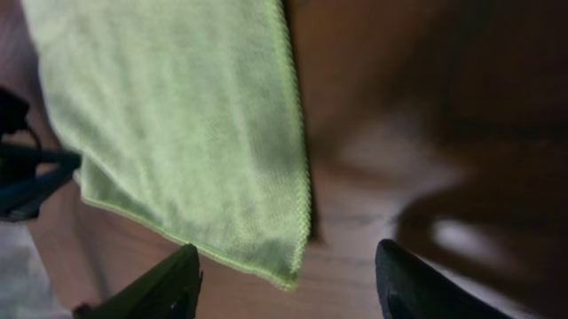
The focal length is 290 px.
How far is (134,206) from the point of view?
9.26 inches

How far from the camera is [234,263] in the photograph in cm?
16.2

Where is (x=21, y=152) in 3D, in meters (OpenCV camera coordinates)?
(-0.243, -0.005, 0.267)

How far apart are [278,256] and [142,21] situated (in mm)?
146

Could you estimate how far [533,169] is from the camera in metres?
0.07

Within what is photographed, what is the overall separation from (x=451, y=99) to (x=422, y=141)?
1.4 cm

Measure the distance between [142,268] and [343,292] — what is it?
0.742 ft

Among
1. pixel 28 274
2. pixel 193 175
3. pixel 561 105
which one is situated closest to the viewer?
pixel 561 105

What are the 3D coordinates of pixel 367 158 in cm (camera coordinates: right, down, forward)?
(2.9, 0.0, 9.8)

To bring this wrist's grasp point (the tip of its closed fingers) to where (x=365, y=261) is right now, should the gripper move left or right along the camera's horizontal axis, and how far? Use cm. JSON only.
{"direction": "right", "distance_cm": 3.2}

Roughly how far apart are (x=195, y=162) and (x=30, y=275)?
1.16 m

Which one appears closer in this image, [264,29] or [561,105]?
[561,105]

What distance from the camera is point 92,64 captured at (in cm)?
21.2

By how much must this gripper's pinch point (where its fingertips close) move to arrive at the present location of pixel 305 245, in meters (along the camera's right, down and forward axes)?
(0.011, 0.004, 0.033)

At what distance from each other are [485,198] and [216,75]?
11.4 centimetres

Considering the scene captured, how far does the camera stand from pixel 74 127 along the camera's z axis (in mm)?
277

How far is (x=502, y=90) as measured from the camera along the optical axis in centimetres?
7.0

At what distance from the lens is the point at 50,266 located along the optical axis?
2.296 ft

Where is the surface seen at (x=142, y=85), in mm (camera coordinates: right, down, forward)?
(-87, -46, 179)

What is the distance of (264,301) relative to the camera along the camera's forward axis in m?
0.16

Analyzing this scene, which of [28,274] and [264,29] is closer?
[264,29]

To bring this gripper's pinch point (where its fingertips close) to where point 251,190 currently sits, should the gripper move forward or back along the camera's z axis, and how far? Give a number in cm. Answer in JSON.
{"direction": "forward", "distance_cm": 4.6}

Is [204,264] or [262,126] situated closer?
[262,126]

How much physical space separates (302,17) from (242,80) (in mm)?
38

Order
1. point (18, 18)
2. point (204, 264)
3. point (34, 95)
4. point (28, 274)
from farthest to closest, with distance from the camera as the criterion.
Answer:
1. point (28, 274)
2. point (34, 95)
3. point (18, 18)
4. point (204, 264)

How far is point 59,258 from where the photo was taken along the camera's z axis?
0.58m

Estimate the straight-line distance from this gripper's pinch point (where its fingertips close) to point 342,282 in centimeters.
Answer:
4.0
